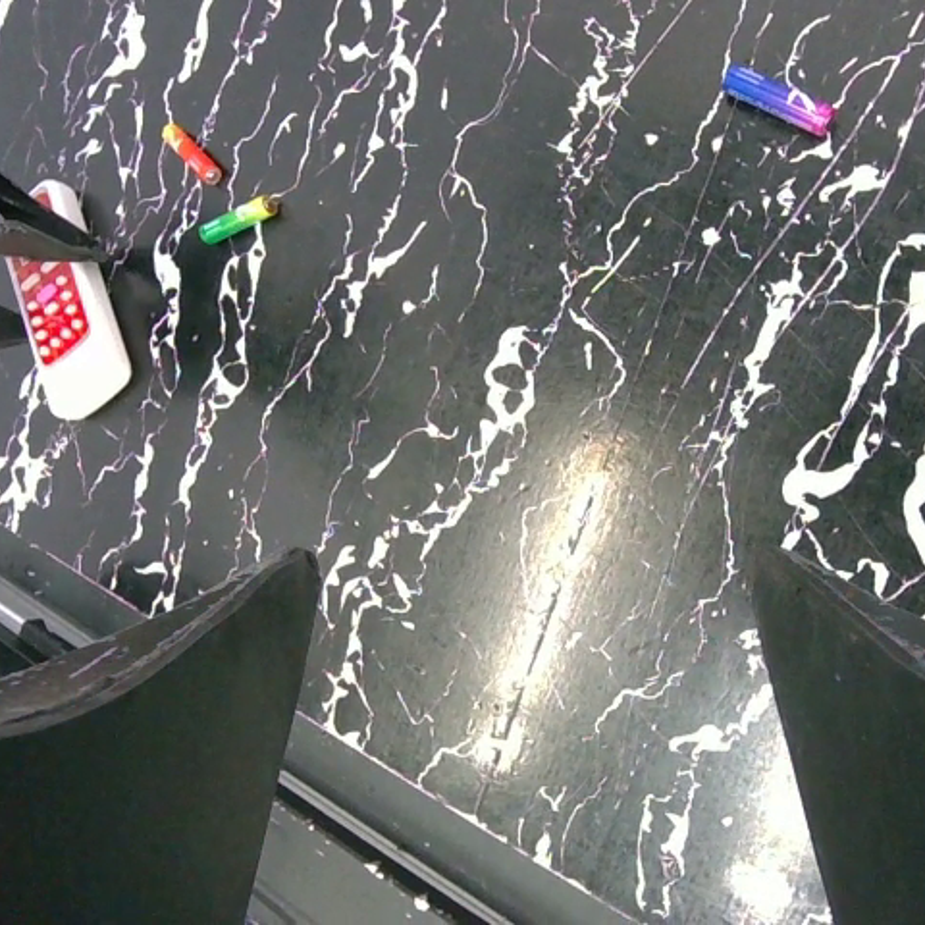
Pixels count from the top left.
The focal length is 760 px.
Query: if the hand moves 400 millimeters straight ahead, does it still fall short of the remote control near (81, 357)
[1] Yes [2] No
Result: [2]
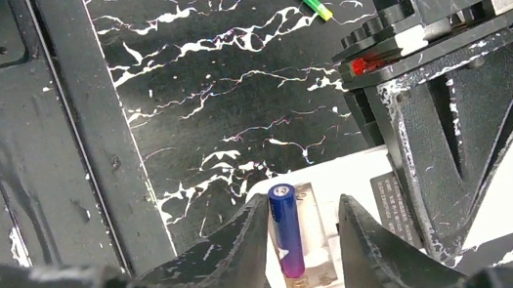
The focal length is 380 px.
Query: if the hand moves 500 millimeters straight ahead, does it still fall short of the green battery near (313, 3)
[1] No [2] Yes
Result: [1]
